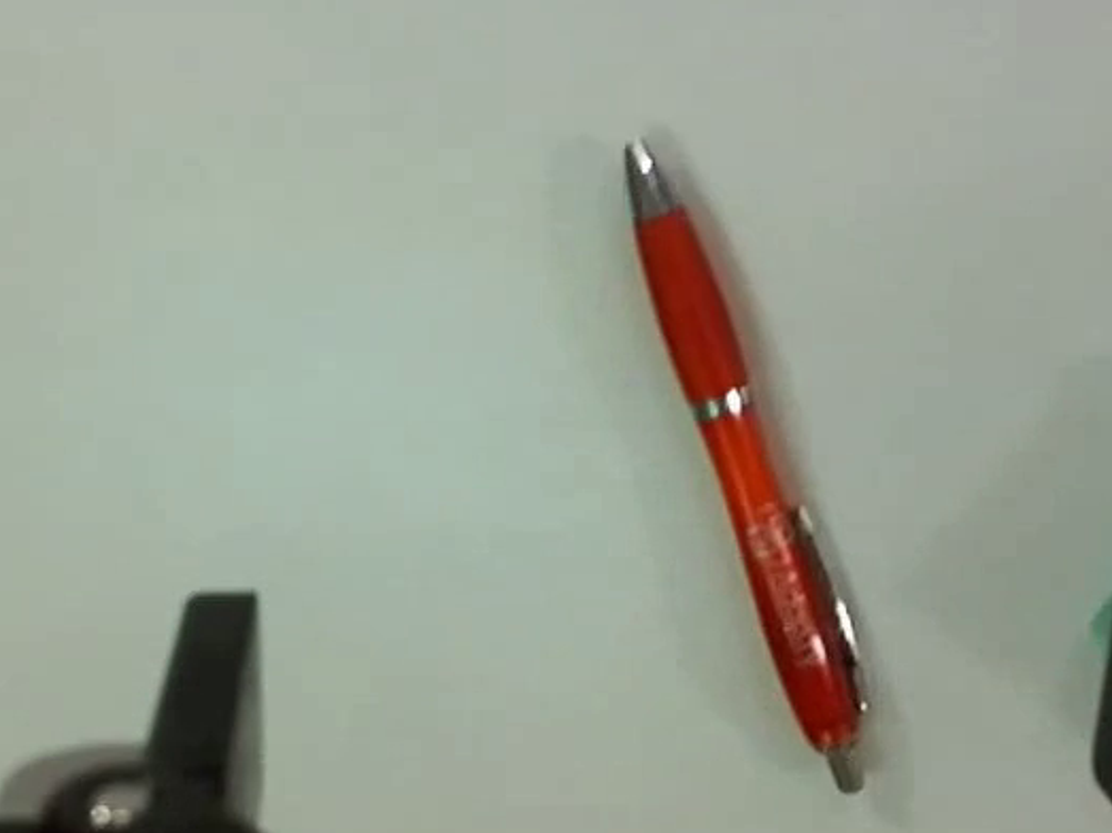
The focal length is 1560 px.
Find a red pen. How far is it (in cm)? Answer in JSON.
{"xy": [751, 472], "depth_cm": 31.1}
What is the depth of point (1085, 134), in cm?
28.0
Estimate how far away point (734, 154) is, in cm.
30.3
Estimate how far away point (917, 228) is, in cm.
29.4
